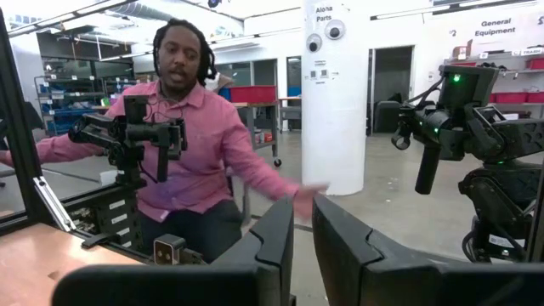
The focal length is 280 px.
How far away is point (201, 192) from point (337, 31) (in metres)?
1.64

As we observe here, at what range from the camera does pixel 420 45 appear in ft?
13.94

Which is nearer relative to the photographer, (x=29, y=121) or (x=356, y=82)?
(x=29, y=121)

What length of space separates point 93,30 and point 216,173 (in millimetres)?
5069

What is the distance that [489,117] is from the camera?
1.311ft

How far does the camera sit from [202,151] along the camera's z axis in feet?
2.62

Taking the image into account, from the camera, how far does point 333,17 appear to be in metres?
1.94

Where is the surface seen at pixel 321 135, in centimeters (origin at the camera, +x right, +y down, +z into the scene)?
(37.6, -16.3, 219.2)

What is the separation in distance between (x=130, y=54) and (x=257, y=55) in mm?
2209

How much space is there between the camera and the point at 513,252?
1.324 feet

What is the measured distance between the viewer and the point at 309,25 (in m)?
2.04

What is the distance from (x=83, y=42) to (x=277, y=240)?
5.78 meters

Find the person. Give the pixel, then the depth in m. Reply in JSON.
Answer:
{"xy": [191, 127], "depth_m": 0.788}

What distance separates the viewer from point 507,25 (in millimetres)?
3922

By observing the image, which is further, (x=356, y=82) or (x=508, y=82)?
(x=508, y=82)

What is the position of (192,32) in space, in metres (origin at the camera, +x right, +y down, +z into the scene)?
(-0.227, -0.342, 0.758)

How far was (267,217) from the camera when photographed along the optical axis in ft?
0.28

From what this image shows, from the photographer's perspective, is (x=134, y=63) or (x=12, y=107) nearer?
(x=12, y=107)
